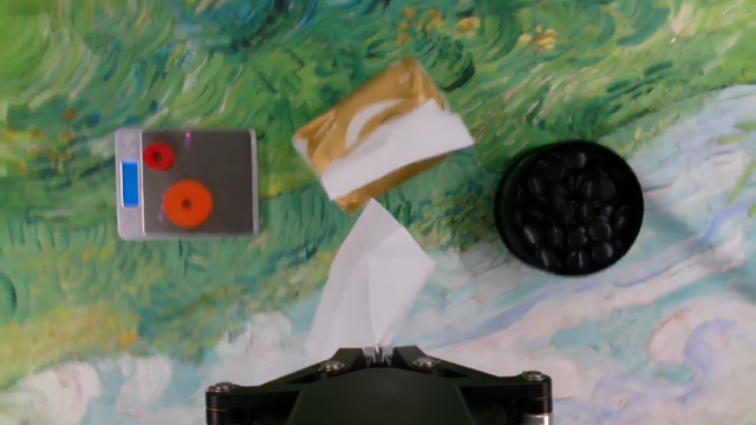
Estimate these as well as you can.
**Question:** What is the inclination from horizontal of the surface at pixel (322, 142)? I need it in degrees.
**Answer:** 26

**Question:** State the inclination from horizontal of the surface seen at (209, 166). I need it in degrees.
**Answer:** 2

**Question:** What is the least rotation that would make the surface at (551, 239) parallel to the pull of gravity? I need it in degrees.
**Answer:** 84

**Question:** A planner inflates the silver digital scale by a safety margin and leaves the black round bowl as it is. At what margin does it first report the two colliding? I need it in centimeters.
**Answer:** 23.0

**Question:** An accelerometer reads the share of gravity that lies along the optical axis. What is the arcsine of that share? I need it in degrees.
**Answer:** 85

